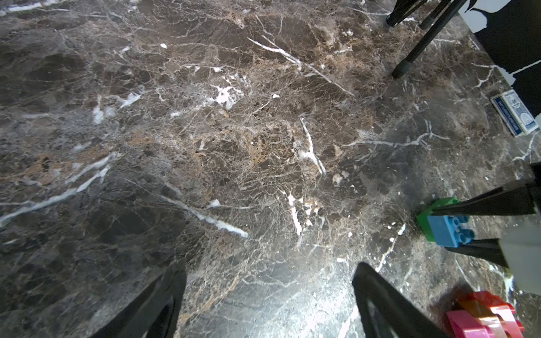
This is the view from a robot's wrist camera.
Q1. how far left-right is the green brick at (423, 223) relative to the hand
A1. right by 202 mm

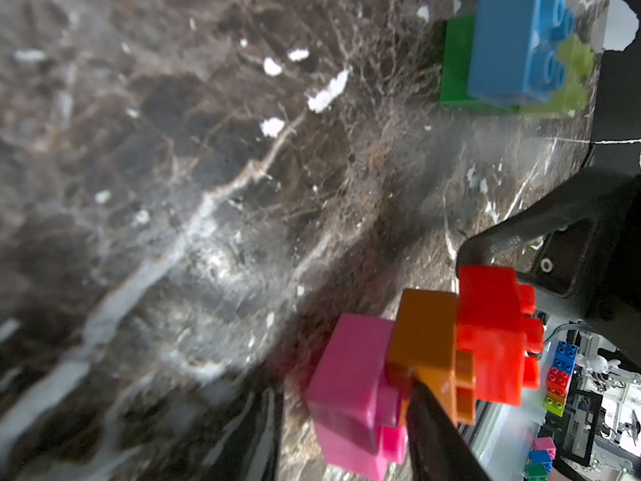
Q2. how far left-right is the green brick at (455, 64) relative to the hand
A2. right by 48 mm

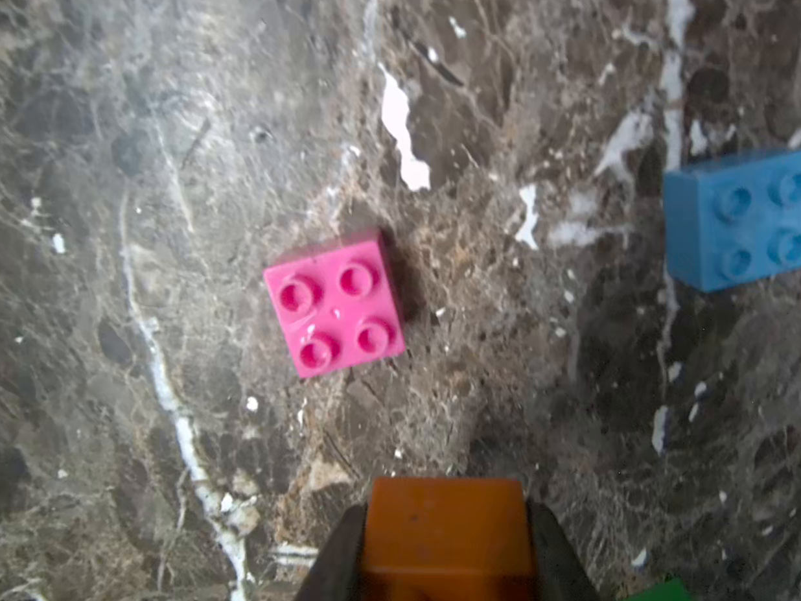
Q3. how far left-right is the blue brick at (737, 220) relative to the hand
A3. right by 81 mm

